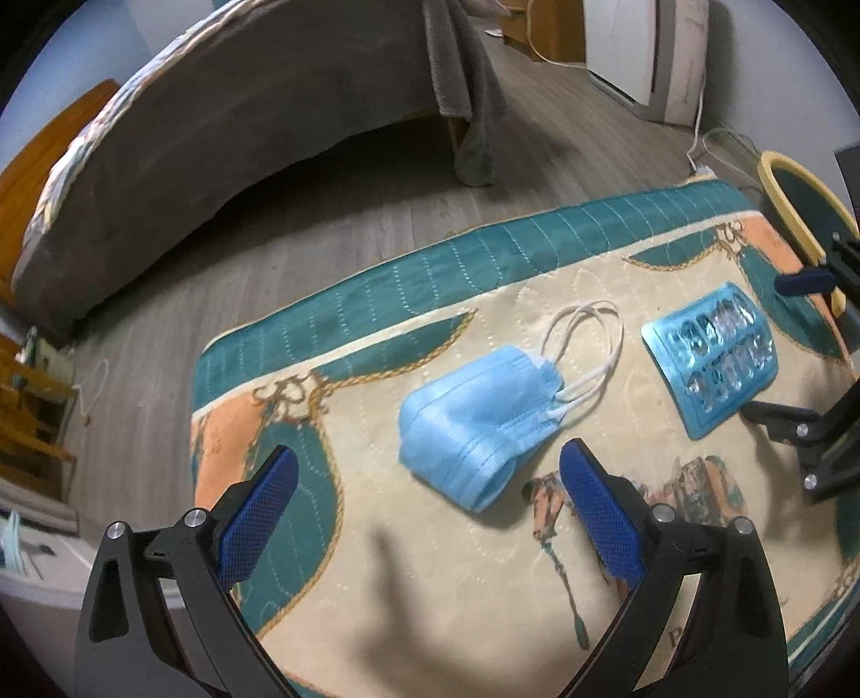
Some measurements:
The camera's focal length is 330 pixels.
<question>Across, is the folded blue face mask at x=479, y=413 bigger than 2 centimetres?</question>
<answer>yes</answer>
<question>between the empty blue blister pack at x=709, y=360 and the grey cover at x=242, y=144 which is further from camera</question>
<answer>grey cover</answer>
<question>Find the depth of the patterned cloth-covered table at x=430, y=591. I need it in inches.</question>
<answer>5.0</answer>
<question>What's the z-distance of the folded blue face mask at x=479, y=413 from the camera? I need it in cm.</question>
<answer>13.4</answer>
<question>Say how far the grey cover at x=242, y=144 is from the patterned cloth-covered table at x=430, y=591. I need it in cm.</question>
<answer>72.0</answer>
